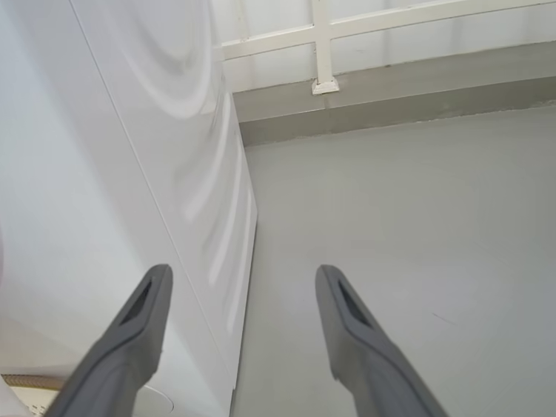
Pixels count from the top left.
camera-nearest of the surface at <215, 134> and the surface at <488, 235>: surface at <215, 134>
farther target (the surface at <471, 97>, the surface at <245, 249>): surface at <471, 97>
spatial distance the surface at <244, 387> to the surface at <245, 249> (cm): 21
